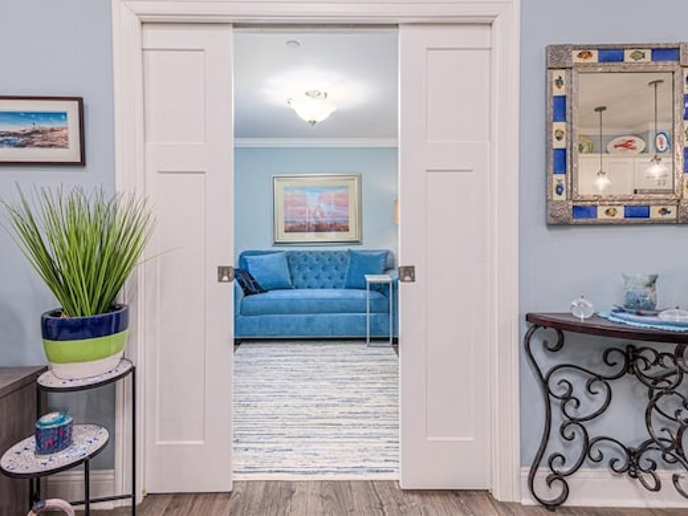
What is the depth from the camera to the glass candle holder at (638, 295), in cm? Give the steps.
Edges: (640, 274), (640, 311)
True size parallel to the image plane ≈ 14.6 cm
Apparent size = 311 − 274 = 37 px
Focal length ≈ 410 px
Depth = focal length × true size / apparent size = 410 × 14.6 / 37 = 161.8 cm
